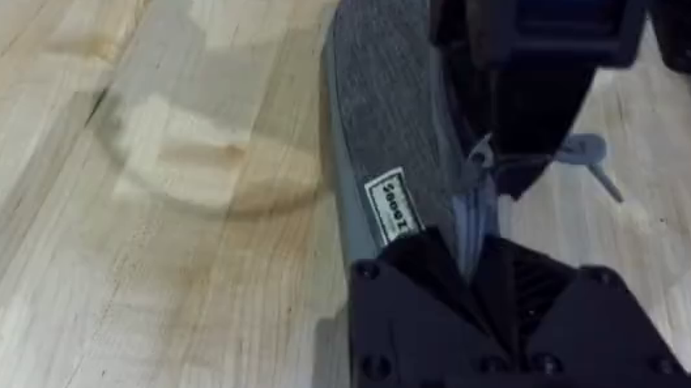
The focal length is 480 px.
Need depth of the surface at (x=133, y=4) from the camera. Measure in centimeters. about 32.2 centimeters
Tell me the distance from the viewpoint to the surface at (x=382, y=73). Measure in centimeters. about 23.6 centimeters
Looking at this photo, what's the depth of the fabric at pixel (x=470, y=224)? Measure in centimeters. about 17.6 centimeters
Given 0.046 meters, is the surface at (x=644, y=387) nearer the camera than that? no
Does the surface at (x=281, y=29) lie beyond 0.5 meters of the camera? no
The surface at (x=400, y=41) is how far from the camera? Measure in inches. about 9.0 inches
